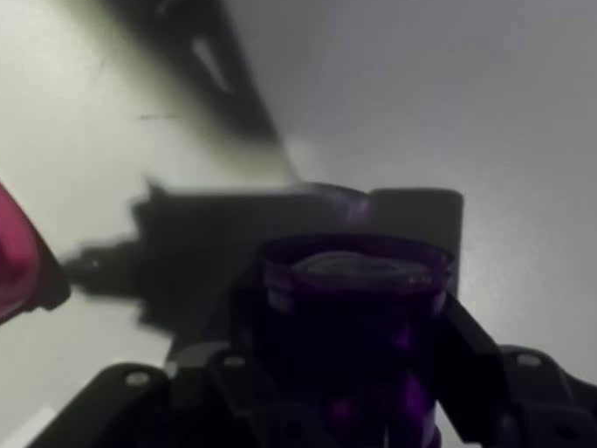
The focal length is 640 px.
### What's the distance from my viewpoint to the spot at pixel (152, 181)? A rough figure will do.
17 cm

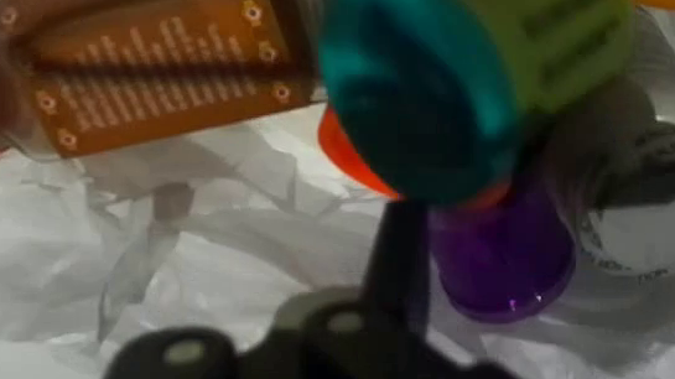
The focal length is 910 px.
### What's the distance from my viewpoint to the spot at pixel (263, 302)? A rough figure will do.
26 cm

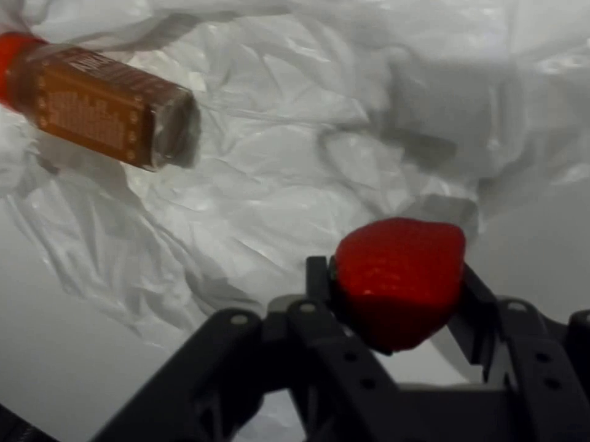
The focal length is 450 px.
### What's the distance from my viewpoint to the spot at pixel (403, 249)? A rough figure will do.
14 cm

